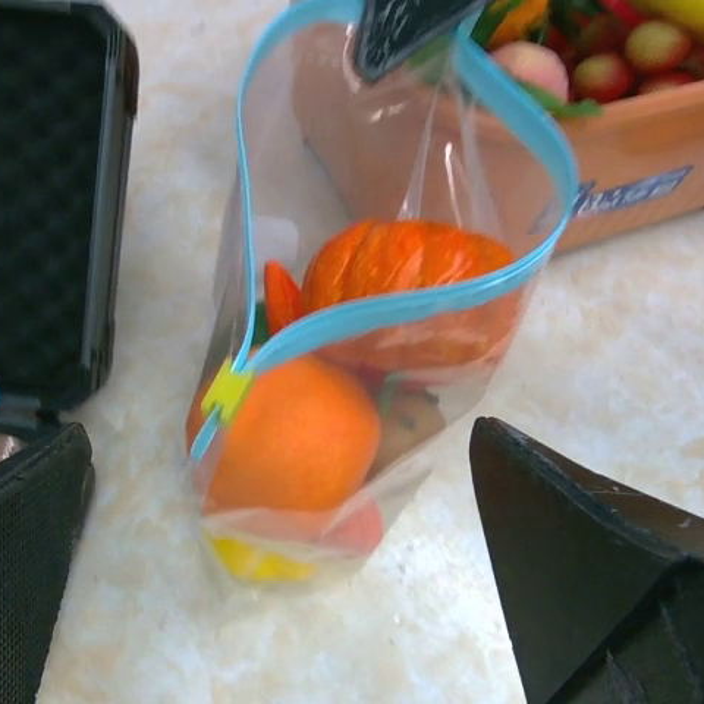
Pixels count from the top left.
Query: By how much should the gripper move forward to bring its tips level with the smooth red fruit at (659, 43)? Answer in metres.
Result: 0.34 metres
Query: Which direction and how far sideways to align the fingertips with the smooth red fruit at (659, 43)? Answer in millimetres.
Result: Right 247 millimetres
